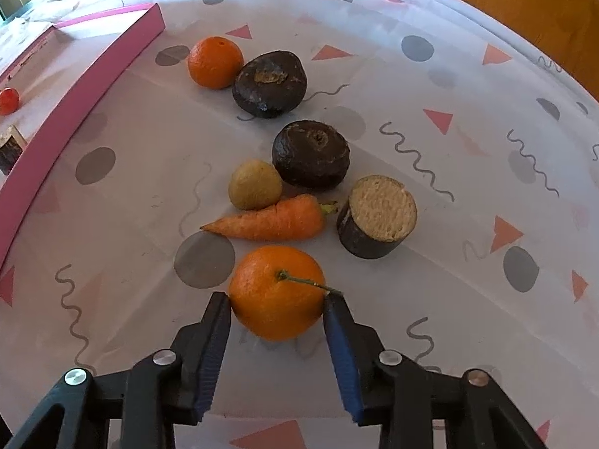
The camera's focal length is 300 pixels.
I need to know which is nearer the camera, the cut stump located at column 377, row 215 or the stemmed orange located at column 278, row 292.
the stemmed orange

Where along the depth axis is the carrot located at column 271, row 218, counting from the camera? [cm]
14.4 centimeters

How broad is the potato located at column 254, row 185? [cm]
2.8 centimeters

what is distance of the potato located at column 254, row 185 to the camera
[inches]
5.8 inches

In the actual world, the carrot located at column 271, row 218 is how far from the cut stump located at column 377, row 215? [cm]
4.9 centimeters

